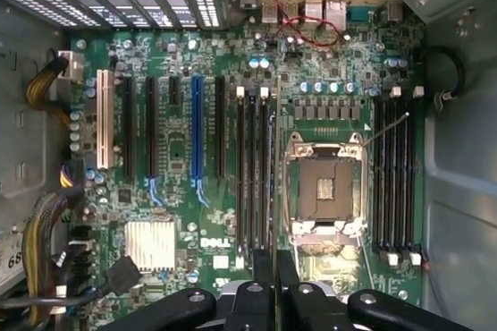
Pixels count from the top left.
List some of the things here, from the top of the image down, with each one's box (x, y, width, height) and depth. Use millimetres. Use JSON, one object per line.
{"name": "green motherboard", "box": [70, 7, 354, 322], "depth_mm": 312}
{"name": "black yellow cable bundle", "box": [26, 56, 45, 71], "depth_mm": 249}
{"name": "metal CPU socket", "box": [297, 157, 57, 65], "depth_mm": 322}

